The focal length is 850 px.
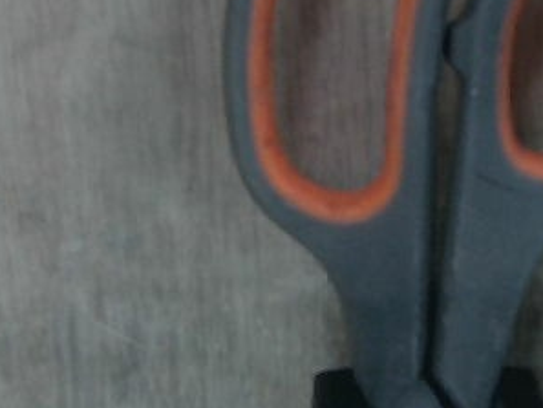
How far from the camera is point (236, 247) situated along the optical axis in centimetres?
15.3

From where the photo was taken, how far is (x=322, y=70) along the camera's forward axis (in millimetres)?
145

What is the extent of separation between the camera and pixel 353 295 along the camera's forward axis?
137 mm

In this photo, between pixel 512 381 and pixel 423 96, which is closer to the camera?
pixel 423 96

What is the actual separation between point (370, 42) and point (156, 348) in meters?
0.066

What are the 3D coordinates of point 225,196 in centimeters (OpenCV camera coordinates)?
(-0.8, -0.1, 15.0)

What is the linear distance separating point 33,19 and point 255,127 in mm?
43

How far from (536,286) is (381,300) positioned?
0.113 ft

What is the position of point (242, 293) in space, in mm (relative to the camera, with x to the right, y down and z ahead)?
(-5, 16, 155)

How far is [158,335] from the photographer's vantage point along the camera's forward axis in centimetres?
15.7

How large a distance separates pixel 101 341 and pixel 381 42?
72 mm

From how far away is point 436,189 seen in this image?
13.4cm

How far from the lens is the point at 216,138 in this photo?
0.148m

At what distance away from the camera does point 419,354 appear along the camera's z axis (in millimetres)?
139

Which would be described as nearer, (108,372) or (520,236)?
(520,236)

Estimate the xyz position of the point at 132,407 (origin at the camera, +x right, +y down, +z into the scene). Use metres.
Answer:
(-0.025, 0.036, 0.160)

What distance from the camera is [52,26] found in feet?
0.474

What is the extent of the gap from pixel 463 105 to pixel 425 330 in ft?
0.122

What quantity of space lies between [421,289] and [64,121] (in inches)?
2.61

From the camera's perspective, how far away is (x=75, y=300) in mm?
156

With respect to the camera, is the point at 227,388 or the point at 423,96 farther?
the point at 227,388
